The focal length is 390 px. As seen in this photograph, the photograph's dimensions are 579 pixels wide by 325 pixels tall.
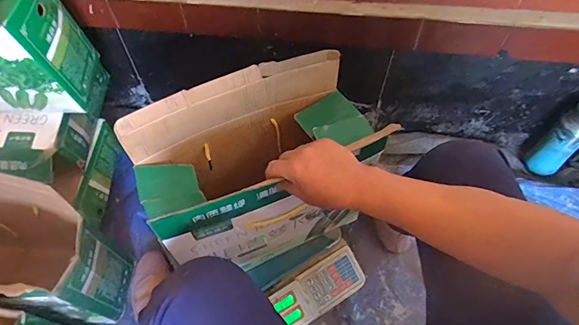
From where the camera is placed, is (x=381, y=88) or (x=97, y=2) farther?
(x=381, y=88)

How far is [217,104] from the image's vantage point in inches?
22.95

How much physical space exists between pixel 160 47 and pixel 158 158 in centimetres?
37.9

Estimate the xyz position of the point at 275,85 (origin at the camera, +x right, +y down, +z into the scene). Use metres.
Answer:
(-0.022, -0.118, 0.600)

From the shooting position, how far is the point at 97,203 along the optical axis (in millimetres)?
870

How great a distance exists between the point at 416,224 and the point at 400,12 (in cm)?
43.1

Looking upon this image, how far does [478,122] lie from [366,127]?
459 mm

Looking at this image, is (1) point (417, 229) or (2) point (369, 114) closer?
(1) point (417, 229)

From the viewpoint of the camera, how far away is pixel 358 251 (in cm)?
87.0

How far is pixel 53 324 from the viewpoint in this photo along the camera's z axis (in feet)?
2.069

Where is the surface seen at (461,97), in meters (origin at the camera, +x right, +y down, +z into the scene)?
(0.381, -0.145, 0.897)

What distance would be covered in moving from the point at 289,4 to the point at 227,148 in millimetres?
284

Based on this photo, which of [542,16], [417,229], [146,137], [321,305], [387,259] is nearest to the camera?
[417,229]

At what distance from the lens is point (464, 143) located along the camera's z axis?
47.1 cm

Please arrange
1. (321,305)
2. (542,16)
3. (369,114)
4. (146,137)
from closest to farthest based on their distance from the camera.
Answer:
(146,137) < (542,16) < (321,305) < (369,114)

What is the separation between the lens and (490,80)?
840 mm

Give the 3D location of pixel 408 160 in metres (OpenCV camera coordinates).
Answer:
(0.290, -0.005, 0.984)

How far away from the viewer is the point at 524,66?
0.791 m

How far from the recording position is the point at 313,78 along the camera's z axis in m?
0.615

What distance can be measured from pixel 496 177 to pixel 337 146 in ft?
0.605

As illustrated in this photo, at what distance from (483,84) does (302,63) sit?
47.6 cm

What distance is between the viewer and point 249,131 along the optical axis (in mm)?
664

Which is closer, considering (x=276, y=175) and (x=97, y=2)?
(x=276, y=175)
